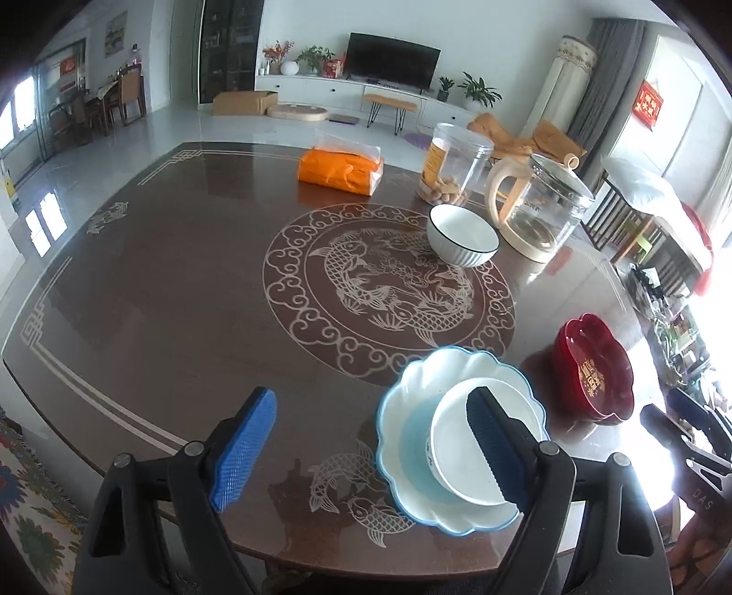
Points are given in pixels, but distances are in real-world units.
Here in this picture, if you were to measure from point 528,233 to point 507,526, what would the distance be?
0.487 meters

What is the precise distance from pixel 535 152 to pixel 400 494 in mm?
2323

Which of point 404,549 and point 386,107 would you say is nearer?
point 404,549

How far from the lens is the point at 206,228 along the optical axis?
361 mm

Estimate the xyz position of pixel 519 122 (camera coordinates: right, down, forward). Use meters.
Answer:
(1.481, -1.912, 2.023)

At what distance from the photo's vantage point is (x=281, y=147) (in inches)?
21.96

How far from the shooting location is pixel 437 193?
47.6 cm

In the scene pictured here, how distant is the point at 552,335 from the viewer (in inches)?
14.62

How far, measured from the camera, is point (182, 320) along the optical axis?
0.271 meters

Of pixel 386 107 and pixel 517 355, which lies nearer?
pixel 517 355

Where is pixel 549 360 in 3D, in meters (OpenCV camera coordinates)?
(0.256, 0.066, 0.340)

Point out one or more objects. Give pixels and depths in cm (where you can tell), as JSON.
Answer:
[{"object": "dark round table", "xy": [160, 275], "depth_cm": 29.7}, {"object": "red flower-shaped dish", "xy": [593, 369], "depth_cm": 32.0}, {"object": "plain white bowl", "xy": [462, 451]}, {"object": "scalloped blue-rimmed plate", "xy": [407, 412], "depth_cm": 25.1}]

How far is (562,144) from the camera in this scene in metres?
1.502

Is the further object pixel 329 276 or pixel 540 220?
pixel 540 220

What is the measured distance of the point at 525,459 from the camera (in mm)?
67

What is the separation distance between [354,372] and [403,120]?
2.695 metres

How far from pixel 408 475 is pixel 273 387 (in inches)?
5.92

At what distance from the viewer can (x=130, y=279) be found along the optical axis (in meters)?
0.282
